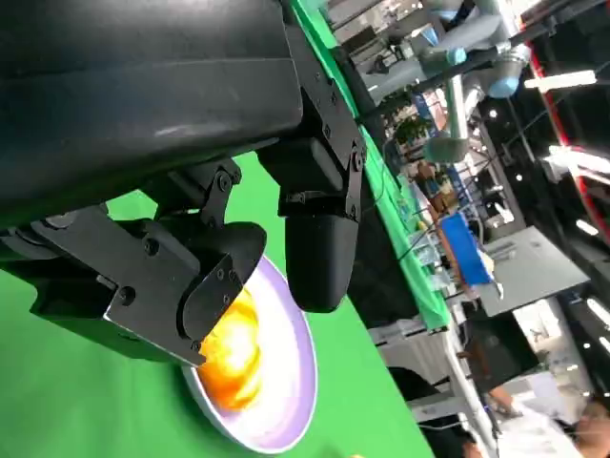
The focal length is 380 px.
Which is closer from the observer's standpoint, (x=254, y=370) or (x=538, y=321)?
(x=254, y=370)

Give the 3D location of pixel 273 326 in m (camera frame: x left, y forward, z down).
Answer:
(0.041, 0.414, 0.106)

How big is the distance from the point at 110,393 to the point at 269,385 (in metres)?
0.167

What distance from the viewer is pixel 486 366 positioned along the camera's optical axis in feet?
4.449

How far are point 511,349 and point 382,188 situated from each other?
2.571ft

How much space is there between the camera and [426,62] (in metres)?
1.582

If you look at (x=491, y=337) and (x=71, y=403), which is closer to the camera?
(x=71, y=403)

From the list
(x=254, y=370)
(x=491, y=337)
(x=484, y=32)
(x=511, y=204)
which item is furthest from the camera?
(x=511, y=204)

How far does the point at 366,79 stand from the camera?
1.785 m

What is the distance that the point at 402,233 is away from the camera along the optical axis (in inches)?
45.26

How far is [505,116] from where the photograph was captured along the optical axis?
5392 millimetres

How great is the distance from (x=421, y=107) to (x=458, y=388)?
4.328 meters

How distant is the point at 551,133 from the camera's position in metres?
5.295

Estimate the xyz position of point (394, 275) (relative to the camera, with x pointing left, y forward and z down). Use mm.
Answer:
(-260, 1163, 139)

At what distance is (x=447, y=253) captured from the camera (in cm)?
124.8

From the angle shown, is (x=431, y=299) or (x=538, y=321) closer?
(x=431, y=299)

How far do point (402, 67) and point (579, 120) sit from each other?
176.42 inches

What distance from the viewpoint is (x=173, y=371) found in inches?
10.84

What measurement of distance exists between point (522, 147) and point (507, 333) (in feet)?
16.325

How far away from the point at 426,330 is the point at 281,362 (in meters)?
0.881

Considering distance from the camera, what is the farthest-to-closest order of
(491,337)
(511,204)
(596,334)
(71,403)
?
1. (511,204)
2. (596,334)
3. (491,337)
4. (71,403)

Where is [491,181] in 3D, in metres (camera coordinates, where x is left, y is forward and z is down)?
(-2.722, 5.616, -0.734)

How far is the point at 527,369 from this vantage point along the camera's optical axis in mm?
1317
